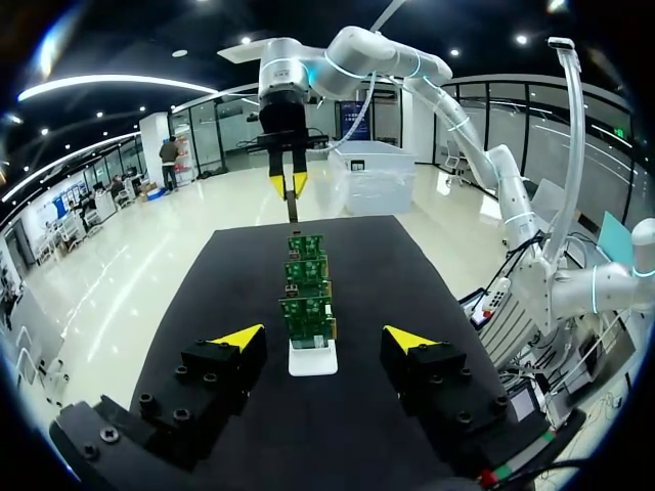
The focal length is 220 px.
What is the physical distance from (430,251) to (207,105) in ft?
20.117

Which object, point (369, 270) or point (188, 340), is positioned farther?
point (369, 270)

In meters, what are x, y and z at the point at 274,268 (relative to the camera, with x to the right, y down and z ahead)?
(-0.145, 0.051, 0.554)

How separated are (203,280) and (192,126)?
6.093m

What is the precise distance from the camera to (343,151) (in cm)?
251.6

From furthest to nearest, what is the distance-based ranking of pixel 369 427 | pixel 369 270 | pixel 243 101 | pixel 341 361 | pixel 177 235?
pixel 243 101 > pixel 177 235 > pixel 369 270 > pixel 341 361 > pixel 369 427

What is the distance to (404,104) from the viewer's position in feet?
14.340

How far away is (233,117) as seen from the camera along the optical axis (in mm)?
4415

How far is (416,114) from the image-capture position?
4.297 m

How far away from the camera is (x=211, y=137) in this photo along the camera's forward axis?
4.529 m

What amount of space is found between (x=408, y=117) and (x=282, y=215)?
424.4 cm

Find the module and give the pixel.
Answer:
(294, 210)

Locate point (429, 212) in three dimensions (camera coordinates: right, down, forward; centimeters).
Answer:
(139.4, -51.6, 276.8)

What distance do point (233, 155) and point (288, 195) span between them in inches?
221.66

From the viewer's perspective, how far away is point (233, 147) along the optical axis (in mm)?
4759

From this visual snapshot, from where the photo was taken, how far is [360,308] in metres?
0.431

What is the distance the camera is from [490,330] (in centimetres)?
59.3

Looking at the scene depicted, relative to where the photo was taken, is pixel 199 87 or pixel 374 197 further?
pixel 199 87
